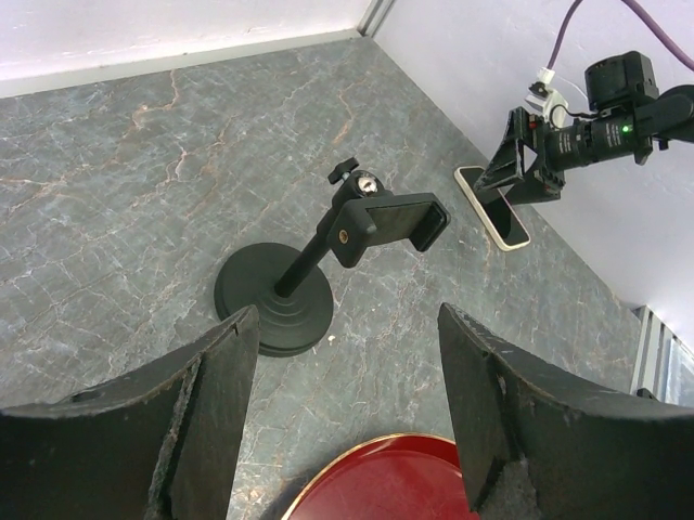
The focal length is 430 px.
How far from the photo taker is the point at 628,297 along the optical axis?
0.770m

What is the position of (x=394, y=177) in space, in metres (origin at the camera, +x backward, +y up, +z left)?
(-0.590, 0.117, -0.056)

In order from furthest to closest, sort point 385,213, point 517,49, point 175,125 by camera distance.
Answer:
point 517,49
point 175,125
point 385,213

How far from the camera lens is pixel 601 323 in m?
0.663

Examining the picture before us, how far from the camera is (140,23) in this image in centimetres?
45.5

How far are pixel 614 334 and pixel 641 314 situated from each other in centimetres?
13.1

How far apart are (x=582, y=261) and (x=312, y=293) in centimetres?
54.9

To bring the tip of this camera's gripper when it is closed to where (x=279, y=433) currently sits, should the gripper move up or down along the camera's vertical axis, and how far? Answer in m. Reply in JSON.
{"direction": "down", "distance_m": 0.120}

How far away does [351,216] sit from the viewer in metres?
0.232

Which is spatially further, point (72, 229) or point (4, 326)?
point (72, 229)

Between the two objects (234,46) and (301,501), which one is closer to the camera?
(301,501)

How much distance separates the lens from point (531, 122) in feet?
1.923

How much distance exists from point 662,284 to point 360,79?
2.041 ft

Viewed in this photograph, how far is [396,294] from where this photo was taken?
1.576 feet

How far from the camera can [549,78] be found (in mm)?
597

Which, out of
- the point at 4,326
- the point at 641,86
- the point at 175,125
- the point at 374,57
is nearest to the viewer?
the point at 4,326

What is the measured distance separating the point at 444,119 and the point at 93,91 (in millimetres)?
539

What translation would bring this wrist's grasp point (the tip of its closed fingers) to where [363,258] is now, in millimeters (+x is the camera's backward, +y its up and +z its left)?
(-335, 22, -13)

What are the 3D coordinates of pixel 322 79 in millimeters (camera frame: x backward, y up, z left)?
(-625, 269, 46)

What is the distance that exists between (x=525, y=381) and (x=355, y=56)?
72.6 centimetres

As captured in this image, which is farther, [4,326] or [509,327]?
[509,327]

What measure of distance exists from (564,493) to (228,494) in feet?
0.282

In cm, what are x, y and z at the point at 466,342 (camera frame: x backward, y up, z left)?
(-11.1, -2.1, -3.0)

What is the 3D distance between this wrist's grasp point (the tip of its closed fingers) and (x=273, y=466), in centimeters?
23.3

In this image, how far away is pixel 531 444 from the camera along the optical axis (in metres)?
0.071

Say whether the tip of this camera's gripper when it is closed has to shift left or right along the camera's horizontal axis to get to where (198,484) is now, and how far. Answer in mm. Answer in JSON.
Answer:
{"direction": "left", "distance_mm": 32}

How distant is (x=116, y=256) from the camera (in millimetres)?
348
